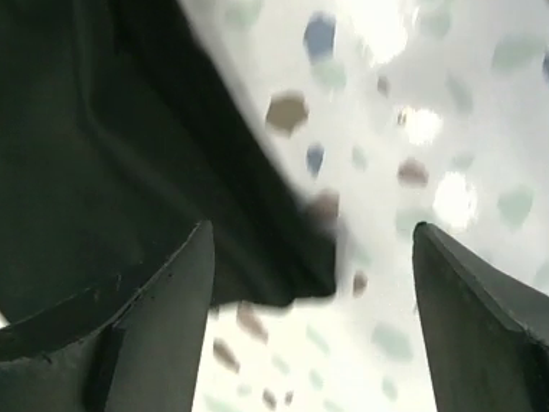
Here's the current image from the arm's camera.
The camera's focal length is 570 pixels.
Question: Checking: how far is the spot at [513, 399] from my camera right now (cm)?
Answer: 7.6 cm

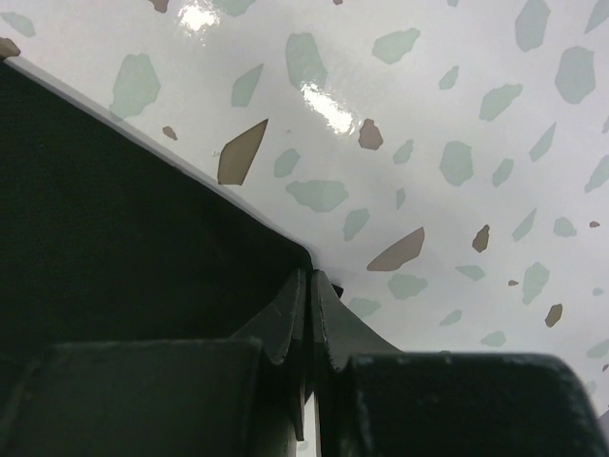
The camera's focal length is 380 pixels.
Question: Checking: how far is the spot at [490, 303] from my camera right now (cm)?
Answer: 17.4 cm

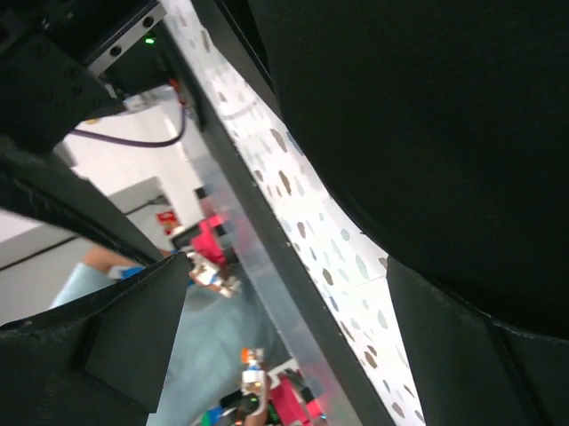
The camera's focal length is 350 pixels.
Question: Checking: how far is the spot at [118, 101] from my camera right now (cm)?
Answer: 39.0 cm

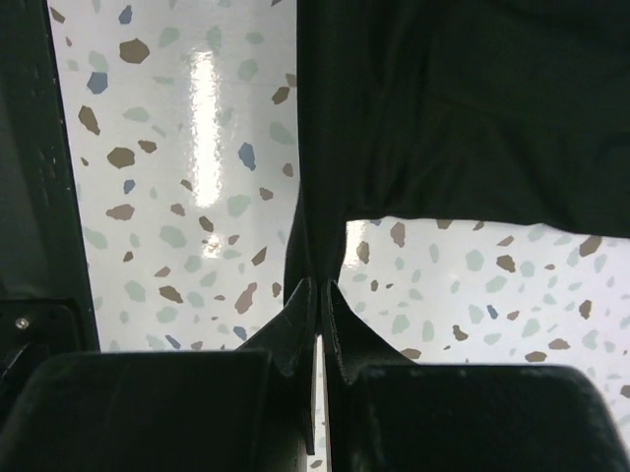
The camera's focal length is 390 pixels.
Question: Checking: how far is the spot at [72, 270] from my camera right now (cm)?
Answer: 29.7 cm

